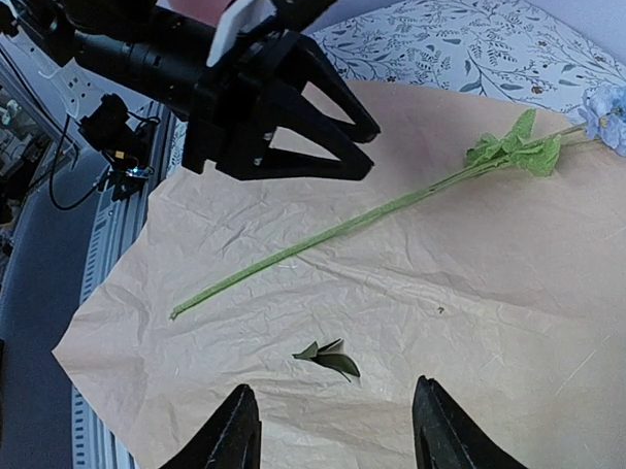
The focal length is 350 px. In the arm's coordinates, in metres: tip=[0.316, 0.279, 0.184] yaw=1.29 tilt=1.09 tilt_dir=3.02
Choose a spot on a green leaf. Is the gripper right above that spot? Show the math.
Green leaf: at (537, 160)
Where the gripper would land: (400, 420)
Gap right in the image ~ 0.160 m
Gap up in the image ~ 0.204 m
Image right, in the arm's axes = (cos(yaw), sin(yaw)) = (cos(1.29), sin(1.29)) = (0.277, 0.961)
Image up, in the arm's axes = (-sin(yaw), cos(yaw)) = (-0.961, 0.277)
Move = gap right * image right + gap up * image up = 0.160 * (0.277, 0.961) + 0.204 * (-0.961, 0.277) = (-0.152, 0.210) m
Goal = tip + move = (0.316, 0.279) + (-0.152, 0.210) = (0.164, 0.489) m
Length of the move = sqrt((-0.152)**2 + 0.210**2) = 0.259 m
Lined up (within 0.02 m)? 0.259 >= 0.02, so no
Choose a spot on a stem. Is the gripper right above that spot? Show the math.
Stem: at (374, 215)
Where the gripper would land: (400, 420)
Gap right in the image ~ -0.009 m
Gap up in the image ~ 0.190 m
Image right, in the arm's axes = (cos(yaw), sin(yaw)) = (cos(1.29), sin(1.29)) = (0.277, 0.961)
Image up, in the arm's axes = (-sin(yaw), cos(yaw)) = (-0.961, 0.277)
Move = gap right * image right + gap up * image up = -0.009 * (0.277, 0.961) + 0.190 * (-0.961, 0.277) = (-0.185, 0.044) m
Goal = tip + move = (0.316, 0.279) + (-0.185, 0.044) = (0.131, 0.323) m
Length of the move = sqrt((-0.185)**2 + 0.044**2) = 0.190 m
Lined up (within 0.02 m)? 0.190 >= 0.02, so no
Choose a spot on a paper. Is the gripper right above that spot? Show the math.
Paper: at (498, 289)
Where the gripper would land: (400, 420)
Gap right in the image ~ 0.088 m
Gap up in the image ~ 0.094 m
Image right, in the arm's axes = (cos(yaw), sin(yaw)) = (cos(1.29), sin(1.29)) = (0.277, 0.961)
Image up, in the arm's axes = (-sin(yaw), cos(yaw)) = (-0.961, 0.277)
Move = gap right * image right + gap up * image up = 0.088 * (0.277, 0.961) + 0.094 * (-0.961, 0.277) = (-0.066, 0.111) m
Goal = tip + move = (0.316, 0.279) + (-0.066, 0.111) = (0.250, 0.390) m
Length of the move = sqrt((-0.066)**2 + 0.111**2) = 0.129 m
Lined up (within 0.02 m)? 0.129 >= 0.02, so no
